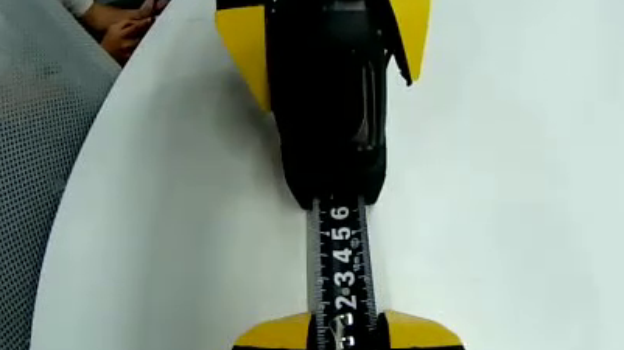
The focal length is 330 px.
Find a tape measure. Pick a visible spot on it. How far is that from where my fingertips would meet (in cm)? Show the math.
Where the fingertips would meet: pixel (361, 312), depth: about 12.5 cm
Tape measure: pixel (343, 274), depth: about 12.5 cm
Ahead = object depth - fingertip depth = 12.5 - 12.5 = 0.0 cm
Right of the fingertips: about -0.7 cm
Down from the fingertips: about -1.7 cm
Straight-line distance = sqrt(ahead^2 + right^2 + down^2) = sqrt(0.0^2 + (-0.7)^2 + (-1.7)^2) = 1.8 cm
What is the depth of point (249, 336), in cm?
8.3
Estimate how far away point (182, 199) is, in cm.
15.9
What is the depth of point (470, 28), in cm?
25.3
